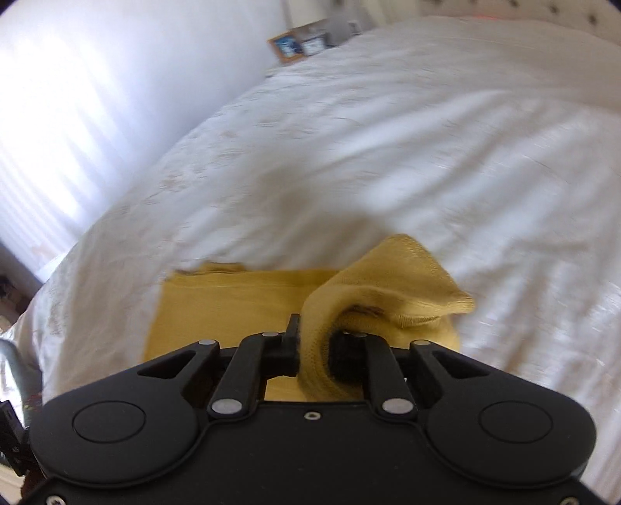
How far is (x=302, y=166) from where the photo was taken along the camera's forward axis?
409mm

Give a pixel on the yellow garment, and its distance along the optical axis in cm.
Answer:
(217,307), 31.5 cm

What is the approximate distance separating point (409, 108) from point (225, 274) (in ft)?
1.213

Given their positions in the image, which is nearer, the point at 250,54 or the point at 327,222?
the point at 327,222

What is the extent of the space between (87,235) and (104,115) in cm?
79.6

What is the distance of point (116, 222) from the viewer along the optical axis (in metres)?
0.549

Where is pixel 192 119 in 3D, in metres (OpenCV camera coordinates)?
(-0.602, -0.680, 1.240)

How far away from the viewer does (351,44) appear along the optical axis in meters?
0.743

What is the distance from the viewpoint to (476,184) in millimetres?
284

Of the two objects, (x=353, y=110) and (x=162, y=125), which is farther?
(x=162, y=125)

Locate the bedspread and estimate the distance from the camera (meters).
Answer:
(388,136), 0.379 meters

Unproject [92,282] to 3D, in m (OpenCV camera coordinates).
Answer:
(-0.446, 0.053, 0.457)

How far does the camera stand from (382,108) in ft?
1.409

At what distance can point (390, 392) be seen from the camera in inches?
2.42

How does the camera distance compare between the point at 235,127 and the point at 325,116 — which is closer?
the point at 325,116

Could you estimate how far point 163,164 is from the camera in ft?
2.032

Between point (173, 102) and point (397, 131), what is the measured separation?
1.234 m

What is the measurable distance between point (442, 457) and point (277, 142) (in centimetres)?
51.0

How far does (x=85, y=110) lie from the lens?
868 millimetres
